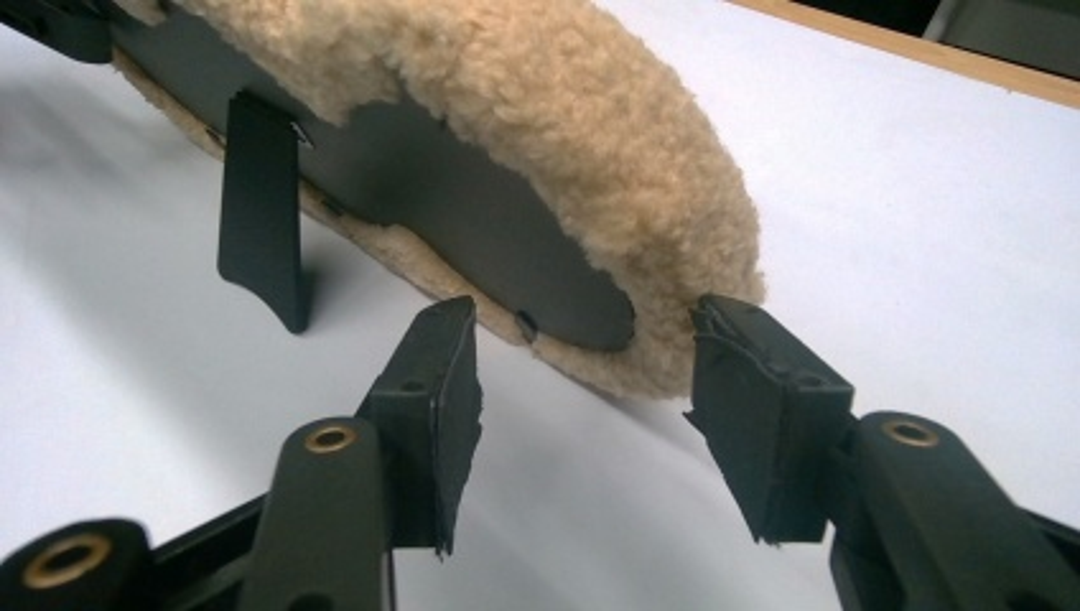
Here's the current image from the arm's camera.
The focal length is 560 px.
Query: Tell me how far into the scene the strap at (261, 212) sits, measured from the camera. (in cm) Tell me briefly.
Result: In this image, the depth of the strap at (261, 212) is roughly 20.0 cm.
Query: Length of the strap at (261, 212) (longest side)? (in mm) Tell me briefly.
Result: Lengthwise, the strap at (261, 212) comes in at around 76 mm.
